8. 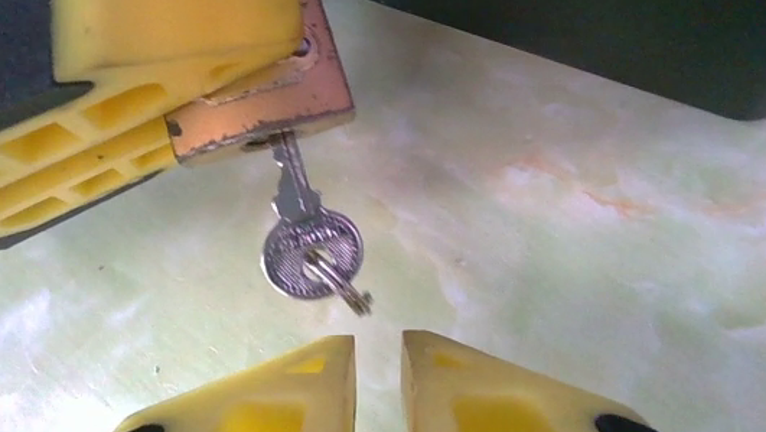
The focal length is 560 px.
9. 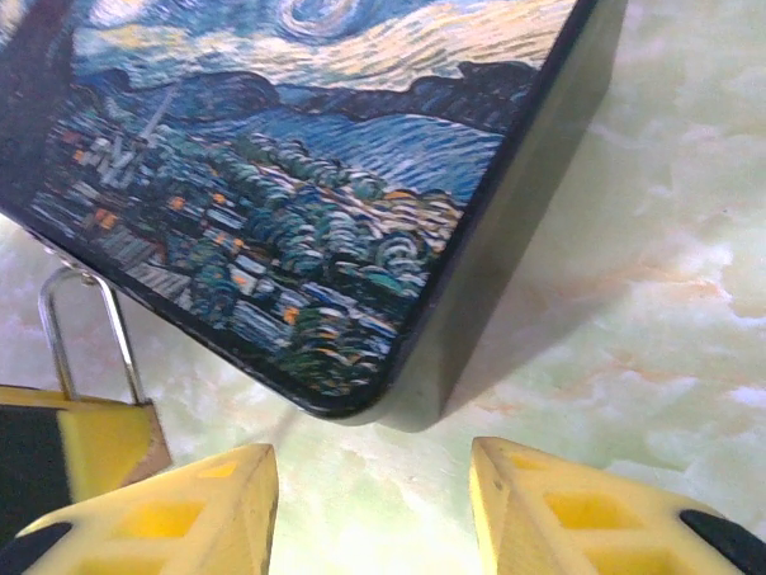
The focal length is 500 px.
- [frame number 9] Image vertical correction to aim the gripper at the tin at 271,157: up
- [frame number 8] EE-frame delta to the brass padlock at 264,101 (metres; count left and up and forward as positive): (0.02, 0.04, 0.01)
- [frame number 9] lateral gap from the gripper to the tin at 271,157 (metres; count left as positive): 0.03
